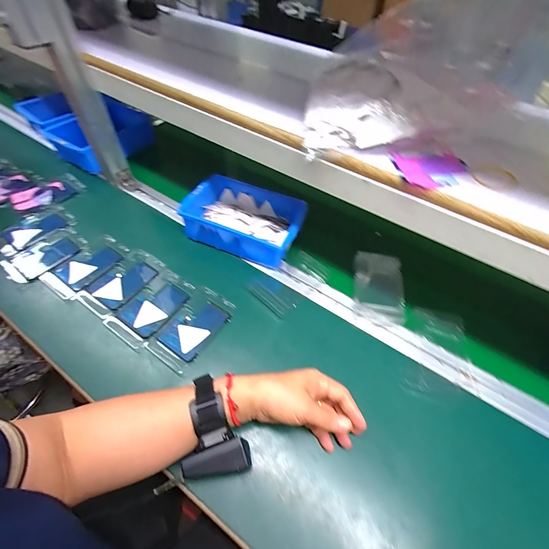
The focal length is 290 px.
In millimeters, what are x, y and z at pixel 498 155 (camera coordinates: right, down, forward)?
(252, -134, 332)

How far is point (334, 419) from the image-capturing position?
0.320m

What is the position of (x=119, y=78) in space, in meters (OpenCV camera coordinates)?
(-0.234, -0.296, 0.446)

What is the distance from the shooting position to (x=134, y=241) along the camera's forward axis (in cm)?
54.6

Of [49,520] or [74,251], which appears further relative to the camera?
[74,251]

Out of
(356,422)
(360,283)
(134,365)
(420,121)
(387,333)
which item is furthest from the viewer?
(360,283)

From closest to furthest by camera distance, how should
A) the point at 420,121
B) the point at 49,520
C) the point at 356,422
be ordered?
the point at 49,520
the point at 420,121
the point at 356,422

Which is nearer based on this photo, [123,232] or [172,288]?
[172,288]

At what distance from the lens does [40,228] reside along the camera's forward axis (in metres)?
0.530

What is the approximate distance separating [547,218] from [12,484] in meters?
0.512

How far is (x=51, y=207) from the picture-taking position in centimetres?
55.9

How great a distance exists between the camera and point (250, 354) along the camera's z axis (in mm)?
436

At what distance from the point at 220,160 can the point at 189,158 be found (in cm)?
8.2

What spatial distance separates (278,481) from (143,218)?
48.4 cm

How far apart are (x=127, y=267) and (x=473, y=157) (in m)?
0.510

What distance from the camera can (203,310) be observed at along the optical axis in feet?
1.486

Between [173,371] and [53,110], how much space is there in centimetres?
69.2

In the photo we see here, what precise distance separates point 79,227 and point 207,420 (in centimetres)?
44.1

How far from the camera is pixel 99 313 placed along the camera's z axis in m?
0.442

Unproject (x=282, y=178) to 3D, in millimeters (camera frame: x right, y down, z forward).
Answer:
(19, -222, 680)

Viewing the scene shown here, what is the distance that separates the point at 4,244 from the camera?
1.708ft

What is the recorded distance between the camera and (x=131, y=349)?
1.356 feet
